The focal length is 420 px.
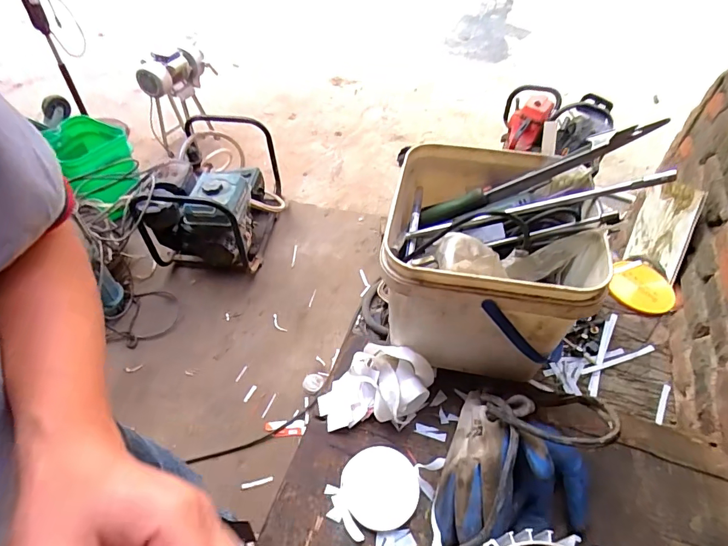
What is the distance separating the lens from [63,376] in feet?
0.803

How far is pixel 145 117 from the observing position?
2035 millimetres

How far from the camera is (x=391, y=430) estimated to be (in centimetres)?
49.0

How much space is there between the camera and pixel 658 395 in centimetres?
50.6

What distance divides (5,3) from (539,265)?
170.4cm

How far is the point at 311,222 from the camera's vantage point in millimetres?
1838

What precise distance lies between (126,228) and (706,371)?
1.498 meters

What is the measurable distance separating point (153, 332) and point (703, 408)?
59.13 inches

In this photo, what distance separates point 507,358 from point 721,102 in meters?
0.862

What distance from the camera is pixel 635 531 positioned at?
0.421 metres

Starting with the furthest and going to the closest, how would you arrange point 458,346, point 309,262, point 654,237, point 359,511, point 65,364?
point 309,262 > point 654,237 > point 458,346 > point 359,511 > point 65,364

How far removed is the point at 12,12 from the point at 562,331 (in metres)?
1.760

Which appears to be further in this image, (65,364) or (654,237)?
(654,237)

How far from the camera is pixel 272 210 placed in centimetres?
167.9

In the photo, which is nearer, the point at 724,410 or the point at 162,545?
the point at 162,545

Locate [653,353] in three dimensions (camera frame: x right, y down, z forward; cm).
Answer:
(36.6, 10.2, 53.7)

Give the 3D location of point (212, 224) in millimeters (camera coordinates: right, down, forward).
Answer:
(-493, -158, 1383)

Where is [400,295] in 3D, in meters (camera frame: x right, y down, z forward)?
(0.036, 0.023, 0.422)

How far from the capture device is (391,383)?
48.5cm

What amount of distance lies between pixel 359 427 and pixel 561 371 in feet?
0.854

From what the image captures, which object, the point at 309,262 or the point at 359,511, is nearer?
the point at 359,511

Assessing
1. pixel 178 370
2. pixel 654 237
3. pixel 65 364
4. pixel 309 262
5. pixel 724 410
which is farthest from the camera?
pixel 309 262

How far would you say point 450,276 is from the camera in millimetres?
378
